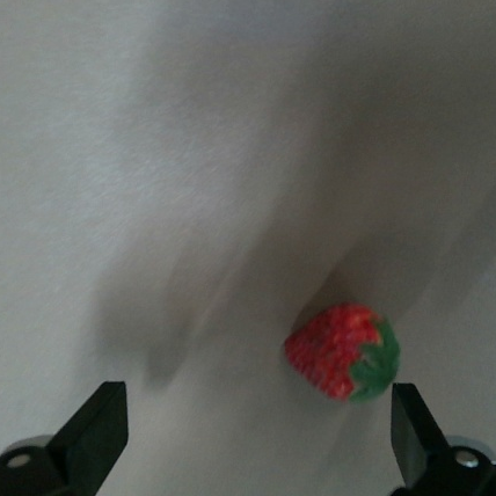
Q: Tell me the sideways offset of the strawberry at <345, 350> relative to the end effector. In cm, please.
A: 2.9 centimeters to the right
